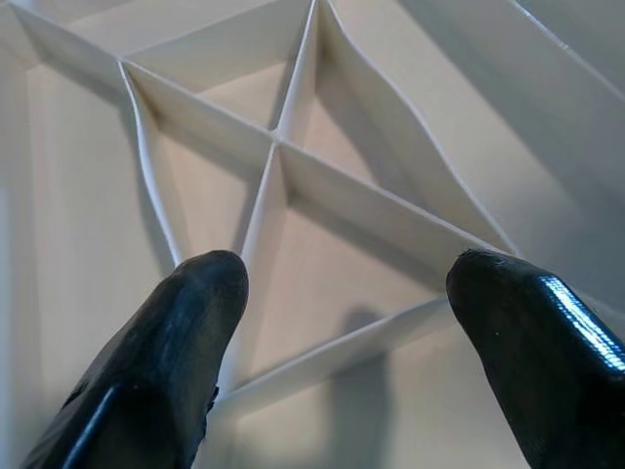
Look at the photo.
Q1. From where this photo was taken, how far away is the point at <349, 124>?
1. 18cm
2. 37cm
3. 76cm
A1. 1

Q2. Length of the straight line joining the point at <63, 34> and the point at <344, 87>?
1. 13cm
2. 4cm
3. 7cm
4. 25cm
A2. 1

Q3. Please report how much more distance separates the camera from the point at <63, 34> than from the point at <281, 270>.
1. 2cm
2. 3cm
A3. 2

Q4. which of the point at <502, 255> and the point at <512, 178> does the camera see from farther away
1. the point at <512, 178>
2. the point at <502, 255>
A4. 1

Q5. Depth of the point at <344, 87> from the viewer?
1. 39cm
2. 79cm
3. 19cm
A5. 3

